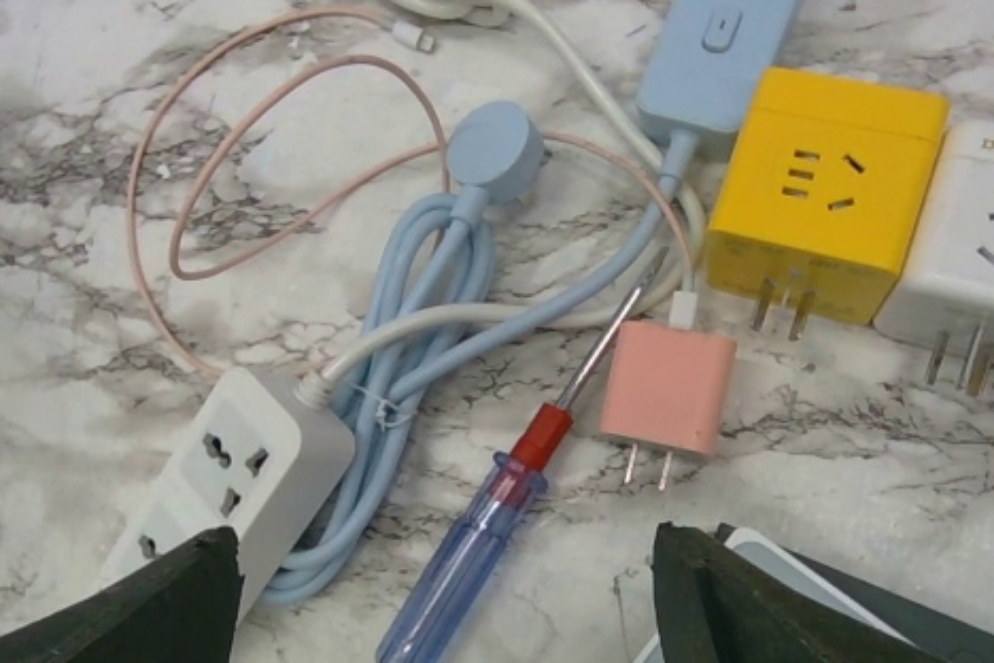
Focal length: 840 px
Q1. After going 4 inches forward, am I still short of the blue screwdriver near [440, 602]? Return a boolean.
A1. false

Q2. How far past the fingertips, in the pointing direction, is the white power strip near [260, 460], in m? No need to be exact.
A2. Around 0.11 metres to go.

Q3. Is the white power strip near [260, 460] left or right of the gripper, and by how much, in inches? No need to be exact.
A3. That's 3 inches to the left.

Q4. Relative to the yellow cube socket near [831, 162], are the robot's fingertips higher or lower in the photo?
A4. In the photo, the robot's fingertips appear lower than the yellow cube socket near [831, 162].

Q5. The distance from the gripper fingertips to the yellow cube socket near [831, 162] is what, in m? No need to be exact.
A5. Around 0.19 metres, I'd say.

